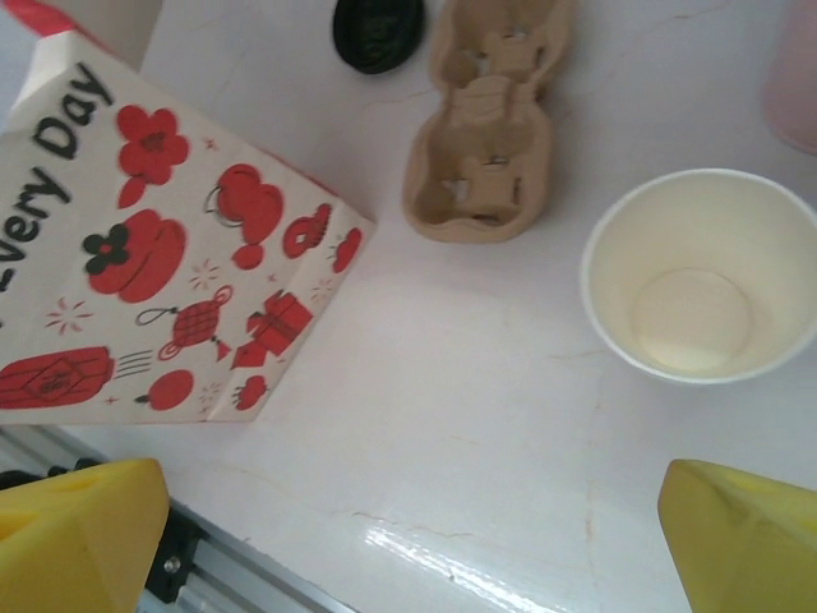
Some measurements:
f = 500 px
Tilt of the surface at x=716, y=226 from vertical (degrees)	4
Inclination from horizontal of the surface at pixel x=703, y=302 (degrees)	2
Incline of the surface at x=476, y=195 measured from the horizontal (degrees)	0
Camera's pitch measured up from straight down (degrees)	30
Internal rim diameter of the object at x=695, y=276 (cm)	8
